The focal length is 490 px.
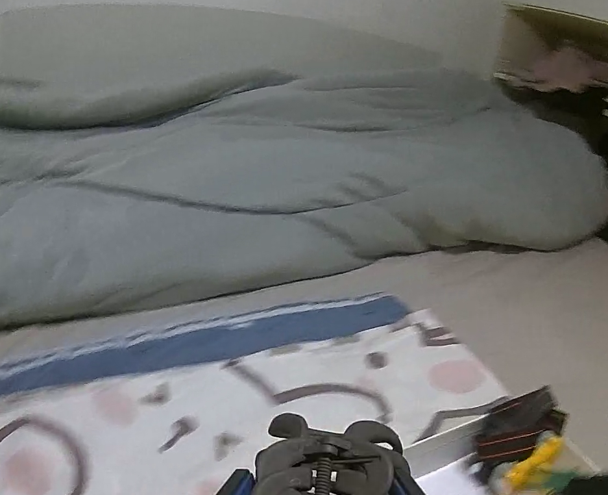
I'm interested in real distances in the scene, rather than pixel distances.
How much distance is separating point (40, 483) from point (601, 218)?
129.1 cm

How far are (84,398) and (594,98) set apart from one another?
1408 millimetres

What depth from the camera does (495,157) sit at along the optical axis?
100.7cm

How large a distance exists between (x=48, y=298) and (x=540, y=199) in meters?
0.965

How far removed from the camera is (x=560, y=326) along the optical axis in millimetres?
718

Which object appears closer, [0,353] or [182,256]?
[0,353]

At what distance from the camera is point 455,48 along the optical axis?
1.368 m

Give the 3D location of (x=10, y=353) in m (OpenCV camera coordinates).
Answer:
(-0.346, 0.103, 0.485)

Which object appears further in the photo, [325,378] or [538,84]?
[538,84]

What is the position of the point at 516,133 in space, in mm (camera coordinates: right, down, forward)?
(518, -310, 1118)

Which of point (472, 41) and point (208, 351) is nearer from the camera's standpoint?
point (208, 351)

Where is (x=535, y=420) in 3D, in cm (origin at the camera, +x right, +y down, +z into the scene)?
(21.2, 14.8, 38.3)

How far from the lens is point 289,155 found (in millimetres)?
764

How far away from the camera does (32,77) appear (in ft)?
2.877

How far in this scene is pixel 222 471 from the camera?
0.368m

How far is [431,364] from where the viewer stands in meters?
0.538

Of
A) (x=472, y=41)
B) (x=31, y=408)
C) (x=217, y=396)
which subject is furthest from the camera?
(x=472, y=41)

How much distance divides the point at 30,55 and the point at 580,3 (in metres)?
1.392

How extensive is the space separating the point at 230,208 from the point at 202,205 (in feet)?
0.127

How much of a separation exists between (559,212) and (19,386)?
1.072 metres

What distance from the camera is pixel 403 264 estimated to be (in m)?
0.819

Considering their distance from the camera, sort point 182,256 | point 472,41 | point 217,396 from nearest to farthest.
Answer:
point 217,396 → point 182,256 → point 472,41

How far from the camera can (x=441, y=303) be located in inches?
28.16
